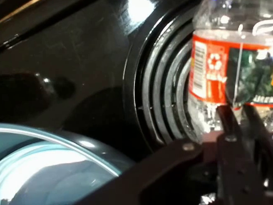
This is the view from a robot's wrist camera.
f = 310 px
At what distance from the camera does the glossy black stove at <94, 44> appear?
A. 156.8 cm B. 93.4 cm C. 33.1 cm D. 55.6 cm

C

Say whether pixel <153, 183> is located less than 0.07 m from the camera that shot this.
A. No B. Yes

A

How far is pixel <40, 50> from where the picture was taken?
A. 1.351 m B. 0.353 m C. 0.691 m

B

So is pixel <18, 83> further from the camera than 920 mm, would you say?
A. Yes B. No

B

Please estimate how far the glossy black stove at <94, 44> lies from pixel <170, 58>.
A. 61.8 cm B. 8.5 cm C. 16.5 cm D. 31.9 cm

B

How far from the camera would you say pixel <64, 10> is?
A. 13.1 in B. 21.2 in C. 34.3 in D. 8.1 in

A

